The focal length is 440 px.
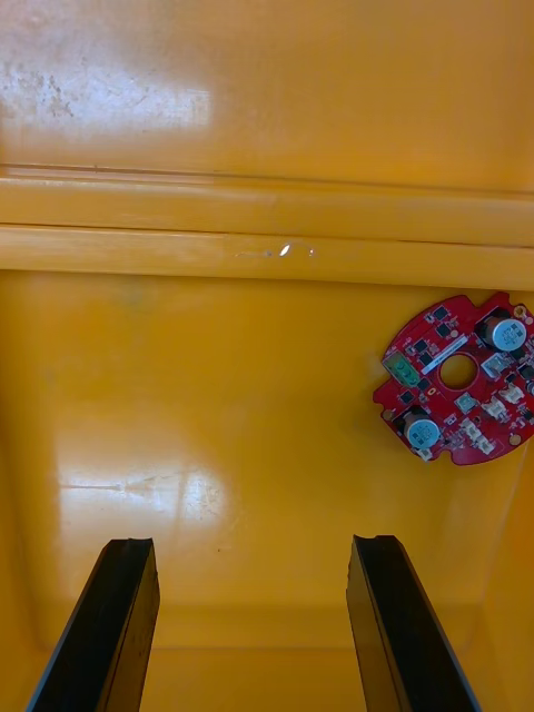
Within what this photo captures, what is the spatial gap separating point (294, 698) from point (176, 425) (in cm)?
20.5

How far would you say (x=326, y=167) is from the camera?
0.20 meters

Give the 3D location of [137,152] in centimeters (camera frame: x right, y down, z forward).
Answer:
(-5.4, -8.7, 19.7)

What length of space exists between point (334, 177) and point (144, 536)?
232mm

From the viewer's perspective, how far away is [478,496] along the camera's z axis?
26.4 cm

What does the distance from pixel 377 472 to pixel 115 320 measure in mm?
171

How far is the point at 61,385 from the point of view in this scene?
0.23 metres

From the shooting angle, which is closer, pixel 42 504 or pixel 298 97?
pixel 298 97

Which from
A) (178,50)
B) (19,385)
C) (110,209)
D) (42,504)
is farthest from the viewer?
(42,504)

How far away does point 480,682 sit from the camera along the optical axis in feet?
0.95

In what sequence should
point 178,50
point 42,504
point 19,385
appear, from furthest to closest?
point 42,504, point 19,385, point 178,50

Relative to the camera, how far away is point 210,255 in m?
0.15

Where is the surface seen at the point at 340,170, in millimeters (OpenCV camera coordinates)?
(39, -81, 202)

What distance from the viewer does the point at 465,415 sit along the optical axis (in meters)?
0.23

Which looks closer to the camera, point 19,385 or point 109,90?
point 109,90

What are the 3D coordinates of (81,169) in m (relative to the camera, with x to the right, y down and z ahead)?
(-0.080, -0.080, 0.199)

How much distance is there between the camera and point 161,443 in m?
0.25

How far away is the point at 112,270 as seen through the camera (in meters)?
0.15

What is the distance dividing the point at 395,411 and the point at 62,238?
179mm

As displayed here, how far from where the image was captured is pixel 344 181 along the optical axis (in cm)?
20.4

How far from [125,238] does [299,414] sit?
0.457ft

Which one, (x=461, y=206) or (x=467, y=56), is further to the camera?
(x=467, y=56)

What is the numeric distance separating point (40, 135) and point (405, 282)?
17.1 cm
